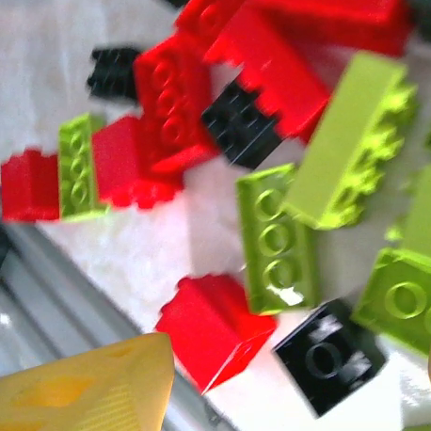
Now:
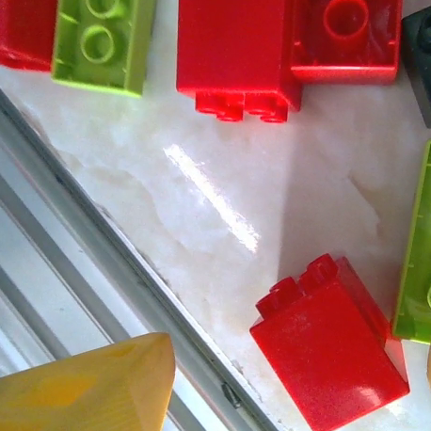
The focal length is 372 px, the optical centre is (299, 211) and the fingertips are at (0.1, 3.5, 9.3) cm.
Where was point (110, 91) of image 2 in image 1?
[92, 216]
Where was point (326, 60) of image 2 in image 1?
[172, 156]
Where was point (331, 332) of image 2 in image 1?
[192, 315]
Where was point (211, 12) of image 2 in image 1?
[106, 153]
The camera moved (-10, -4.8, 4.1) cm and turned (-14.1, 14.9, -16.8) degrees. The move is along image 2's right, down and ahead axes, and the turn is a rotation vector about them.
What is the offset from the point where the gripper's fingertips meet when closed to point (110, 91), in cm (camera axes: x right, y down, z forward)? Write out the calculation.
Match in image 1: (92, 216)
Lens distortion: small
Corrected for the turn = (92, 216) rotated by (14.1, -14.9, 16.8) degrees = (-51, 19)
Parallax in x = -51 − 110 = -161 px
Pixels from centre = -51 − 299 = -350 px
Depth = (focal length × move right − pixels from centre × move ahead) / parallax = (372 × (-10) − (-350) × 4.1) / (-161) = (-3720 − (-1435)) / (-161) = -2285 / (-161) = 14.2 cm
Right of the camera = (x − centre x) × depth / focal length = (110 − 299) × 14.2 / 372 = -7.2 cm
Down from the camera = (y − centre y) × depth / focal length = (91 − 211) × 14.2 / 372 = -4.6 cm
From the fingertips = (right, down, depth) − fingertips = (-7.2, -4.6, 14.2) − (0.1, 3.5, 9.3) = (-7.3, -8.1, 4.9) cm
Would closing now pinch that exact spot? no
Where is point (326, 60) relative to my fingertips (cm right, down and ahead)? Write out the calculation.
Match in image 1: (172, 156)
Lens distortion: small
Corrected for the turn = (172, 156) rotated by (14.1, -14.9, 16.8) degrees = (76, -18)
Parallax in x = 76 − 326 = -250 px
Pixels from centre = 76 − 299 = -223 px
Depth = (focal length × move right − pixels from centre × move ahead) / parallax = (372 × (-10) − (-223) × 4.1) / (-250) = (-3720 − (-914.3)) / (-250) = -2805.7 / (-250) = 11.2 cm
Right of the camera = (x − centre x) × depth / focal length = (326 − 299) × 11.2 / 372 = 0.8 cm
Down from the camera = (y − centre y) × depth / focal length = (60 − 211) × 11.2 / 372 = -4.5 cm
From the fingertips = (right, down, depth) − fingertips = (0.8, -4.5, 11.2) − (0.1, 3.5, 9.3) = (0.7, -8.0, 1.9) cm
Would closing now pinch that exact spot? no
